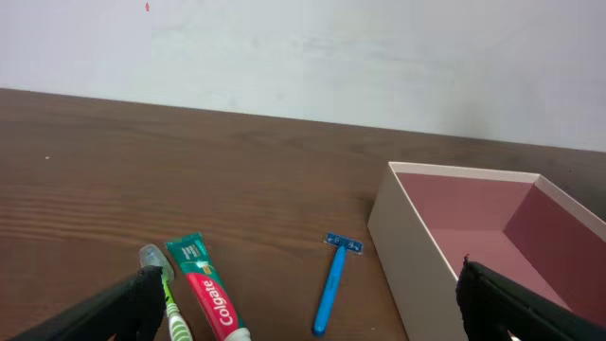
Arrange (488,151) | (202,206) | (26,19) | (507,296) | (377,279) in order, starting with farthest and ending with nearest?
(488,151)
(26,19)
(202,206)
(377,279)
(507,296)

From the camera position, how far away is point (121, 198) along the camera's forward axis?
349mm

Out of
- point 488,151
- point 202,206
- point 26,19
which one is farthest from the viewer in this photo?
point 488,151

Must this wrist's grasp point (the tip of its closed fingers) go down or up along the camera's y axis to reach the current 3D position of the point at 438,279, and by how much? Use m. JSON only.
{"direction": "down", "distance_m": 0.043}

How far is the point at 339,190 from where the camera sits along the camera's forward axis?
0.426m

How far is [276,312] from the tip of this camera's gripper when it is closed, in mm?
188

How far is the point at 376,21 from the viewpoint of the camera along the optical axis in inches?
20.57

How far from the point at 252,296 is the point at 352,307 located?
90 mm

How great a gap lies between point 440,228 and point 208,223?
28.1 centimetres

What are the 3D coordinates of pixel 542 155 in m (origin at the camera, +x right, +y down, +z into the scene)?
(0.500, -0.033, 0.644)

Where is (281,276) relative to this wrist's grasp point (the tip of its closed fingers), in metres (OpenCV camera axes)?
(-0.022, 0.066, 0.197)

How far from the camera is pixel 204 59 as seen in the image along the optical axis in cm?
53.8

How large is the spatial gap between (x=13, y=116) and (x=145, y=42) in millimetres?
225

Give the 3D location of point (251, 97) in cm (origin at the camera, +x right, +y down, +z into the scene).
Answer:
(-10.3, -14.0, 58.2)

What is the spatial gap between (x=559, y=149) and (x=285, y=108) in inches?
24.65

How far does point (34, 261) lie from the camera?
265mm

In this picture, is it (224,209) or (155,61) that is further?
(155,61)

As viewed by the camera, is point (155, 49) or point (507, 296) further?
point (155, 49)

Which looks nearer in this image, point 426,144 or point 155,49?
point 155,49

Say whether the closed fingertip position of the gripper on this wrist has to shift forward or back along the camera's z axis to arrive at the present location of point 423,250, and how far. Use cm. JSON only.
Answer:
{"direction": "forward", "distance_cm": 14.1}

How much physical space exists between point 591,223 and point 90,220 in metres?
0.494

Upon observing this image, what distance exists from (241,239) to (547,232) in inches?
13.05

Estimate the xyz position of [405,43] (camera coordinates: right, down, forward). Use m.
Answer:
(0.178, -0.229, 0.546)

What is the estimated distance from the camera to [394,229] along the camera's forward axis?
0.949ft

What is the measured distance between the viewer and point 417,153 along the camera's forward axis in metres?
0.559

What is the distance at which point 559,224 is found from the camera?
0.319 metres

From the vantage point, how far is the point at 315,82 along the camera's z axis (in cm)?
57.6
